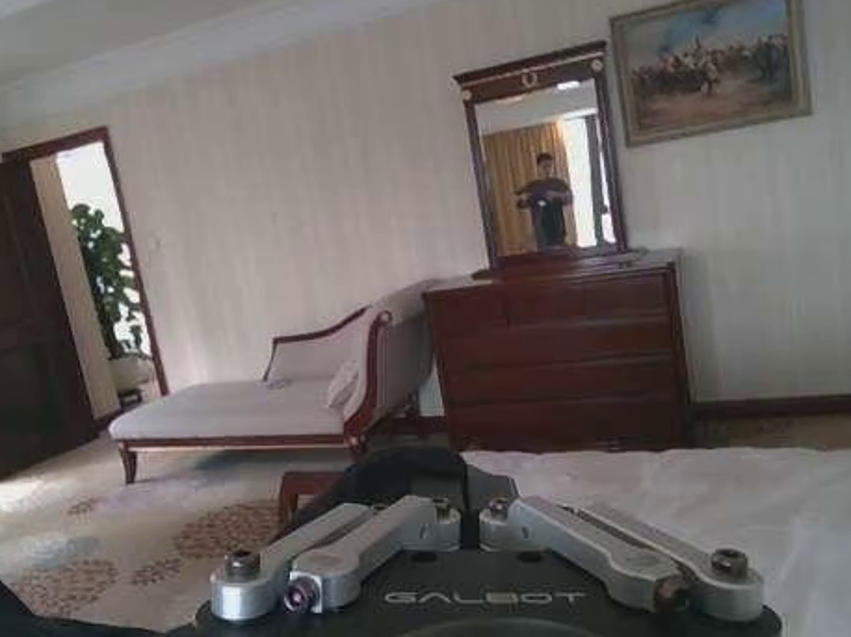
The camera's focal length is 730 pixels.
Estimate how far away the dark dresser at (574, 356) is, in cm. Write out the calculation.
True size ≈ 111.8 cm
Endpoints: (439, 368), (682, 348)
Apparent size = √((682 − 439)² + (368 − 348)²) = 244 px
Depth = focal length × true size ÷ apparent size = 730 × 111.8 ÷ 244 = 334.5 cm
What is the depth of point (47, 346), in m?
4.909
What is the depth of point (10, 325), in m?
4.692
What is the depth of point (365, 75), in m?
3.841
